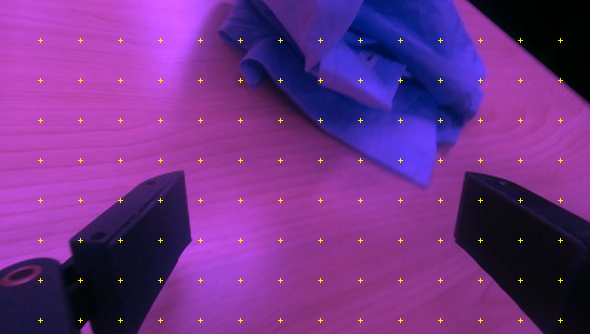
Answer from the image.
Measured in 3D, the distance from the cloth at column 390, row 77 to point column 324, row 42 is 70 millimeters.
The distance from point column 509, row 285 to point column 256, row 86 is 163 millimeters.
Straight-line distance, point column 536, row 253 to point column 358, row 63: 124 millimeters.
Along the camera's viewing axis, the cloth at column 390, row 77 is 194 millimeters out.
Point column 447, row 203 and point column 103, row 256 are 183 millimeters apart.
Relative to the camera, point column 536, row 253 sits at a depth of 67 millimeters.
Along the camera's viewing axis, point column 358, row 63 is 163 millimeters out.
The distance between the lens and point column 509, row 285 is 75 millimeters.
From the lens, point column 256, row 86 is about 192 millimeters away.
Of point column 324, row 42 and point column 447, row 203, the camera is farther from point column 447, row 203.
